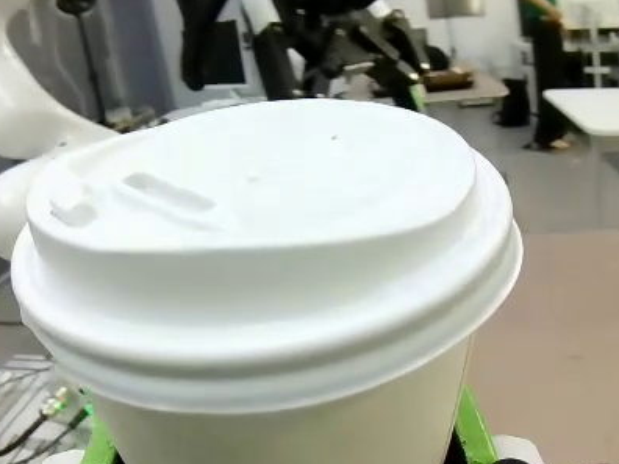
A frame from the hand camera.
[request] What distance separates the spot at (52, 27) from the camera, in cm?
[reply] ~382.3 cm.
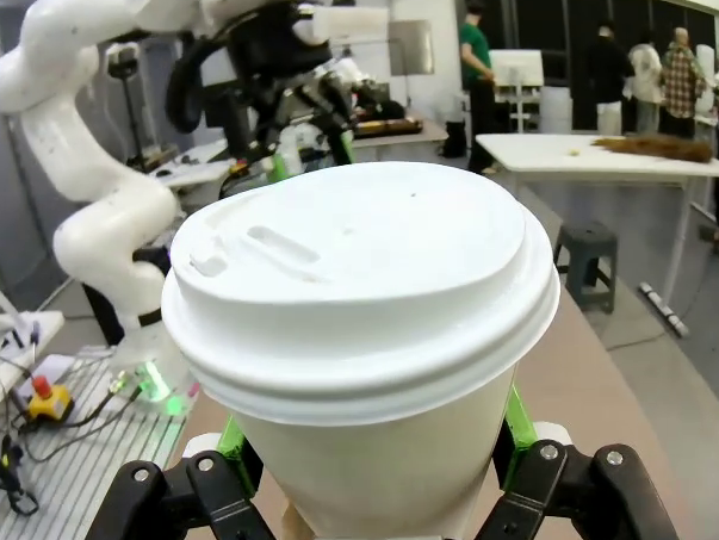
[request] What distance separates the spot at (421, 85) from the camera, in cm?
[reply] ~586.7 cm.
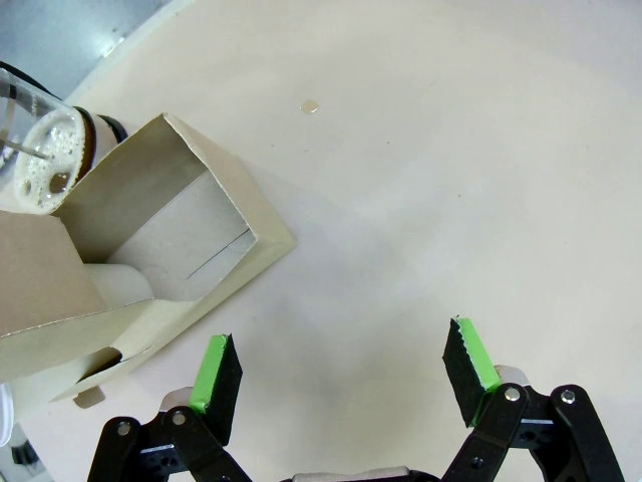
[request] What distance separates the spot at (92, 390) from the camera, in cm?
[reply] ~26.8 cm.
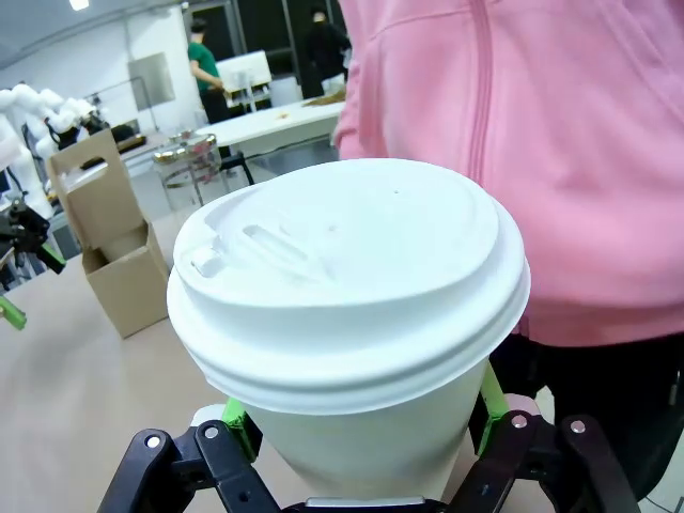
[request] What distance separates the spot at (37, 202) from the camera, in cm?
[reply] ~153.3 cm.
